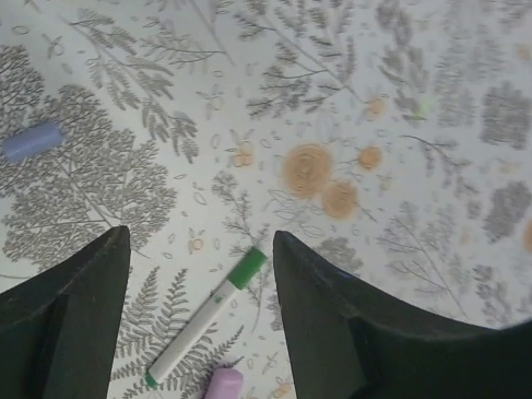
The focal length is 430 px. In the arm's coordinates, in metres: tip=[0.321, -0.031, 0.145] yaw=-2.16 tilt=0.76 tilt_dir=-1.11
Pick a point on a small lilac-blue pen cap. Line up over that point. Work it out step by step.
Small lilac-blue pen cap: pixel (40, 138)
Where the gripper would land: (114, 175)
Gap right in the image ≈ -0.041 m
Gap up in the image ≈ 0.025 m
Image right, in the arm's axes = (cos(yaw), sin(yaw)) = (cos(-2.16), sin(-2.16)) = (-0.556, -0.831)
Image up, in the arm's axes = (-sin(yaw), cos(yaw)) = (0.831, -0.556)
Move = gap right · image right + gap up · image up = -0.041 · (-0.556, -0.831) + 0.025 · (0.831, -0.556) = (0.044, 0.020) m
New position = tip + move = (0.321, -0.031) + (0.044, 0.020) = (0.365, -0.011) m
Length of the move = √(0.044² + 0.020²) = 0.048 m
Lined up before moving (within 0.02 m)? 0.048 ≥ 0.02, so no
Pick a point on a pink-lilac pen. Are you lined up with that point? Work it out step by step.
Pink-lilac pen: pixel (227, 380)
Where the gripper would land: (114, 175)
Gap right in the image ≈ 0.072 m
Gap up in the image ≈ -0.155 m
Image right, in the arm's axes = (cos(yaw), sin(yaw)) = (cos(-2.16), sin(-2.16)) = (-0.556, -0.831)
Image up, in the arm's axes = (-sin(yaw), cos(yaw)) = (0.831, -0.556)
Move = gap right · image right + gap up · image up = 0.072 · (-0.556, -0.831) + (-0.155) · (0.831, -0.556) = (-0.169, 0.026) m
New position = tip + move = (0.321, -0.031) + (-0.169, 0.026) = (0.152, -0.005) m
Length of the move = √((-0.169)² + 0.026²) = 0.171 m
Lined up (within 0.02 m)? 0.171 ≥ 0.02, so no
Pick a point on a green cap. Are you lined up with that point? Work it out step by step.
Green cap: pixel (251, 261)
Where the gripper would land: (114, 175)
Gap right in the image ≈ 0.092 m
Gap up in the image ≈ -0.067 m
Image right, in the arm's axes = (cos(yaw), sin(yaw)) = (cos(-2.16), sin(-2.16)) = (-0.556, -0.831)
Image up, in the arm's axes = (-sin(yaw), cos(yaw)) = (0.831, -0.556)
Move = gap right · image right + gap up · image up = 0.092 · (-0.556, -0.831) + (-0.067) · (0.831, -0.556) = (-0.107, -0.039) m
New position = tip + move = (0.321, -0.031) + (-0.107, -0.039) = (0.214, -0.070) m
Length of the move = √((-0.107)² + (-0.039)²) = 0.114 m
Lined up (within 0.02 m)? 0.114 ≥ 0.02, so no
